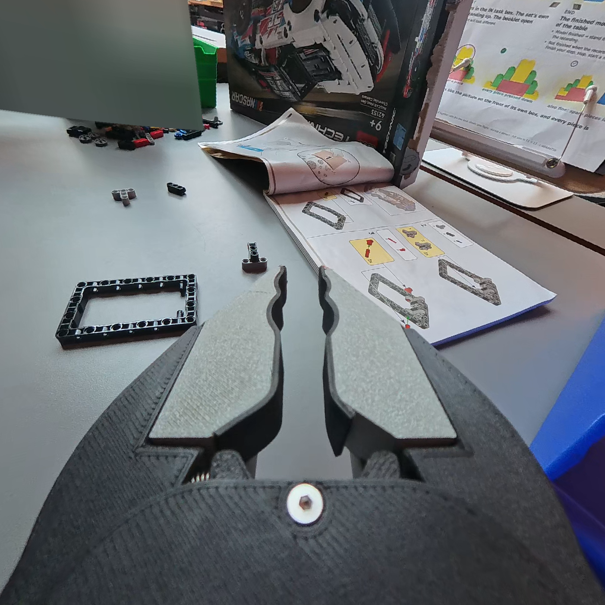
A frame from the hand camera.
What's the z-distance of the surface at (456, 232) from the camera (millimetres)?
351 mm

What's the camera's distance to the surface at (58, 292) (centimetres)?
23.4 cm

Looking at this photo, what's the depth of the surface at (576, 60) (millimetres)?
352 mm

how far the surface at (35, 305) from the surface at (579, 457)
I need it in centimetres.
32.2 cm

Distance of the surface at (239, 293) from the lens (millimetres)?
254 mm

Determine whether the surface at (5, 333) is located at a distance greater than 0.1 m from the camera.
Yes

